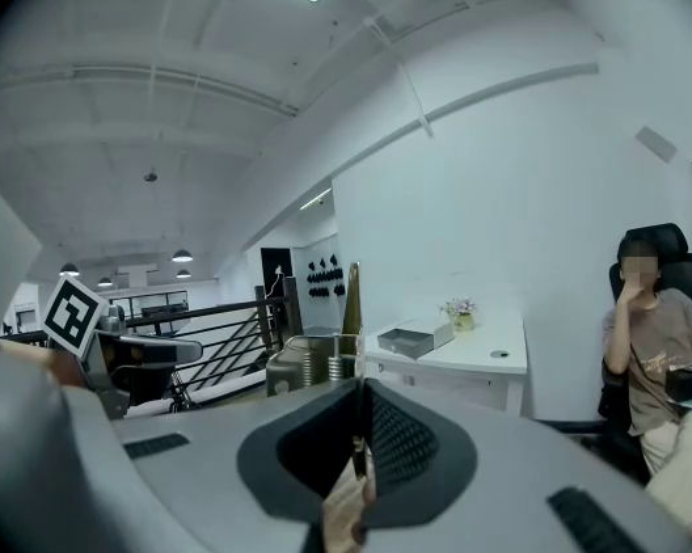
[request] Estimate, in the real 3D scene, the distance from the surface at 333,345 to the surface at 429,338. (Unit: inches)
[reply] Best guess: 28.9 inches.
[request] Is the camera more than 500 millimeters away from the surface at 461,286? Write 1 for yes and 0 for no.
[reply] 1
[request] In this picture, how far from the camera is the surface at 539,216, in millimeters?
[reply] Its depth is about 743 millimeters.
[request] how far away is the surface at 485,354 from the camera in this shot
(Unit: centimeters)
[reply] It's about 58.3 centimeters away.
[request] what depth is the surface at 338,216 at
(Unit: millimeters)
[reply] 1869 millimeters from the camera.
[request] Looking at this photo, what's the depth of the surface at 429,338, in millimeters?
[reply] I'd say 728 millimeters.
